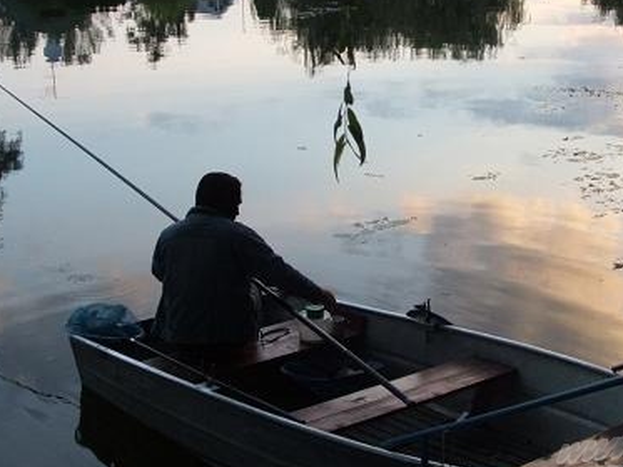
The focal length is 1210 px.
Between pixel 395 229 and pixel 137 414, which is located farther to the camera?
pixel 395 229

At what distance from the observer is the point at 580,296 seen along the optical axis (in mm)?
9371

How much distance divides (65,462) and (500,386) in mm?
2740

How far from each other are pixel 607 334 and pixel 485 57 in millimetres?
12127

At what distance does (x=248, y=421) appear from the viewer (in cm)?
644

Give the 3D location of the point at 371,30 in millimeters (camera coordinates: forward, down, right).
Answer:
(22481, -3812, 1129)

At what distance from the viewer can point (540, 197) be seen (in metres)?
11.9

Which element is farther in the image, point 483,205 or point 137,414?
point 483,205

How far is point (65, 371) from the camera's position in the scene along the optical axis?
28.5ft

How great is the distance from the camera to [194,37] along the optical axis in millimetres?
23469

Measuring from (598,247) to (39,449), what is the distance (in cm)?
512

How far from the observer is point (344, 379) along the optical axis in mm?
7141

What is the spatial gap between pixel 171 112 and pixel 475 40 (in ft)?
24.5

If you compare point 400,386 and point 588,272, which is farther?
point 588,272

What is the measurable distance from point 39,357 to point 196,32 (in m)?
16.0

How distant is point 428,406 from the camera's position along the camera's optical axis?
6656 mm

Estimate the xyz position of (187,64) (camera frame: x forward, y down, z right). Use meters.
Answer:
(20.56, -2.90, -2.11)

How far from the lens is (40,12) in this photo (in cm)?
2744

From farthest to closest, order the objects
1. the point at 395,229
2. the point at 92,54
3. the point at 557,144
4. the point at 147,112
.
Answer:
1. the point at 92,54
2. the point at 147,112
3. the point at 557,144
4. the point at 395,229

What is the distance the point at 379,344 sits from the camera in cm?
755

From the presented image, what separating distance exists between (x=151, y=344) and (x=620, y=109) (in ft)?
32.3

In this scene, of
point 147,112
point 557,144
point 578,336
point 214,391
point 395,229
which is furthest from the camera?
point 147,112

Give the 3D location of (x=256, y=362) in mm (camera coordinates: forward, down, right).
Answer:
(7154, 758, -322)
